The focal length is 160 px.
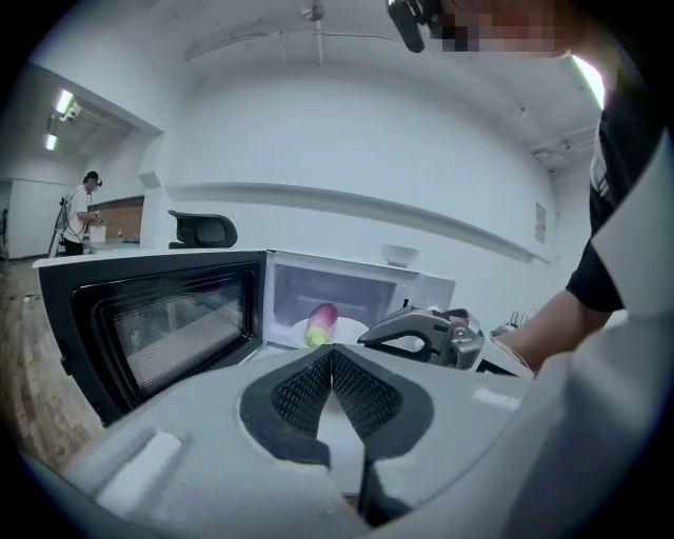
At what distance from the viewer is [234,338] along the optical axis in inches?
11.20

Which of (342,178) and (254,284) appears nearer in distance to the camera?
(254,284)

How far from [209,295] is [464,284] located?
2.097 meters

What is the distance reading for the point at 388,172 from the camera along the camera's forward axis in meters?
1.238

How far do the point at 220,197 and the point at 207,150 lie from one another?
0.579m

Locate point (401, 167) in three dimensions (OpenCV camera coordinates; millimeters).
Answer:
(606, -884, 1228)

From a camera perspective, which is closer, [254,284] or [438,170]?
[254,284]

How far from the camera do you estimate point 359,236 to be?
1.441 metres

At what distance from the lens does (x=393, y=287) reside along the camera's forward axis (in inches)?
13.90

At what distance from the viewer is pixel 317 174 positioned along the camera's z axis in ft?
4.110

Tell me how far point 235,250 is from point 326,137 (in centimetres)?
148.1

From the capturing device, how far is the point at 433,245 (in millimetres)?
1431

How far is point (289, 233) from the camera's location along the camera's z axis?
4.771 feet

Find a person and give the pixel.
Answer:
[79, 210]

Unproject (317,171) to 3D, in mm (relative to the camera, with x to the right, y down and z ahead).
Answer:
(-141, -824, 1248)

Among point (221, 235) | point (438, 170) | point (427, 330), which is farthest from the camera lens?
point (438, 170)

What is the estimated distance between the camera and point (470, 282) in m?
1.477

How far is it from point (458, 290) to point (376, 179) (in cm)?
145.4
